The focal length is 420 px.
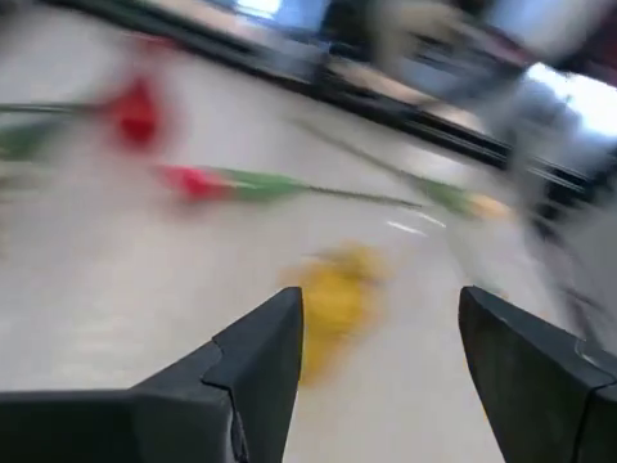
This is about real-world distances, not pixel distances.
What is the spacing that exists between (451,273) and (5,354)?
1.441ft

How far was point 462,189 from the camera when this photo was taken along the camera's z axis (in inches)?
25.74

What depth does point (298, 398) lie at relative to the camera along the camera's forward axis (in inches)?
13.14

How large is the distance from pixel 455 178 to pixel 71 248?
55.6 centimetres

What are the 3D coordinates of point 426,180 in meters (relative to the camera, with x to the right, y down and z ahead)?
(0.180, -0.077, 0.623)

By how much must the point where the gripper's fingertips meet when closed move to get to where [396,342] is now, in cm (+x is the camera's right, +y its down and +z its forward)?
(6.9, 9.0, 29.9)

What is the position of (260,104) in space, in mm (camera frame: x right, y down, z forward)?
(-66, -177, 591)

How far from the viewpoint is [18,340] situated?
0.29 metres

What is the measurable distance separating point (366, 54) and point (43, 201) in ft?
1.51

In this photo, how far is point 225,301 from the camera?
367 millimetres

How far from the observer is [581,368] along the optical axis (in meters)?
0.06

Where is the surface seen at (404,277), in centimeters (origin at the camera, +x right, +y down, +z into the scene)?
(11.1, 5.3, 47.3)

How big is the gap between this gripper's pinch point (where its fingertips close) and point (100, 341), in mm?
268

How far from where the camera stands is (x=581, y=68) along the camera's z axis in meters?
0.61

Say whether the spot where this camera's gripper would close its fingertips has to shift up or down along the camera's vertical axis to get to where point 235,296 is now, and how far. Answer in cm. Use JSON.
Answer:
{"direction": "down", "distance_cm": 3.8}

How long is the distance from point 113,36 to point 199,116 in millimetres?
171

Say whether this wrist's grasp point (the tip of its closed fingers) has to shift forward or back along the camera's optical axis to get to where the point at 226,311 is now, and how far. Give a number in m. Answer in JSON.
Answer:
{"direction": "forward", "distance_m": 0.253}

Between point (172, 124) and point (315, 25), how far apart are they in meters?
0.27

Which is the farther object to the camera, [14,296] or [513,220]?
[513,220]

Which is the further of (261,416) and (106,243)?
(106,243)

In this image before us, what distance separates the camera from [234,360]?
0.07 meters

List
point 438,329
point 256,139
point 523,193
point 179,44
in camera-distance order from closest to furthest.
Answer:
point 438,329 < point 256,139 < point 179,44 < point 523,193

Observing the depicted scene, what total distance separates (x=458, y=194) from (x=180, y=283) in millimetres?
447

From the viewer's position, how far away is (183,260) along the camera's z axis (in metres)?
0.38

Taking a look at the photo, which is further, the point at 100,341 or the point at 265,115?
the point at 265,115

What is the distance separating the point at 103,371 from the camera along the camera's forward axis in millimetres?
297

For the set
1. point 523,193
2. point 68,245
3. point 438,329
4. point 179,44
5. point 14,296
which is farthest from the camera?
point 523,193
